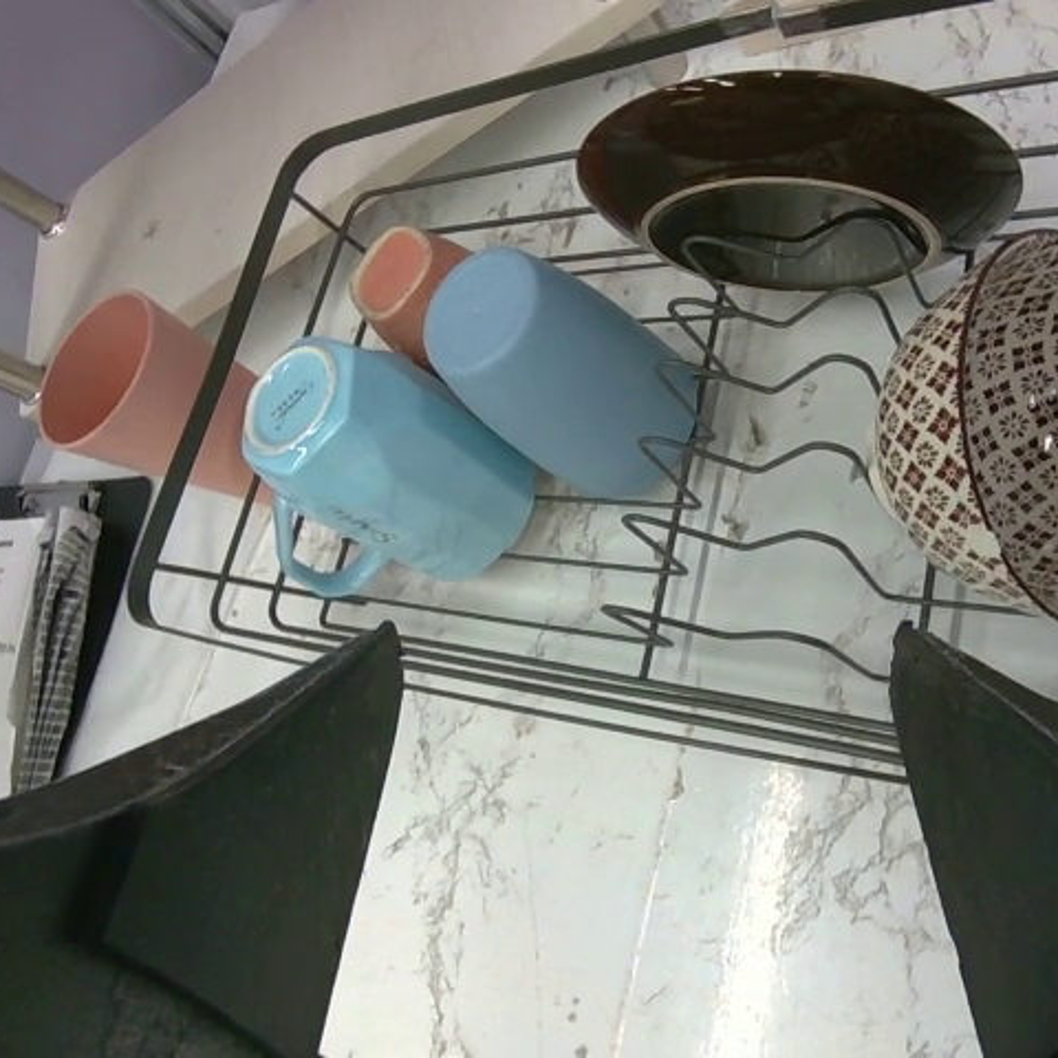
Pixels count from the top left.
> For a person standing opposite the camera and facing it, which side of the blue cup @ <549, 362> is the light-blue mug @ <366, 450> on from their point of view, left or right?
Right.
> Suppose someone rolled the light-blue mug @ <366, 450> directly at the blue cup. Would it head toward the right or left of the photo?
Right.
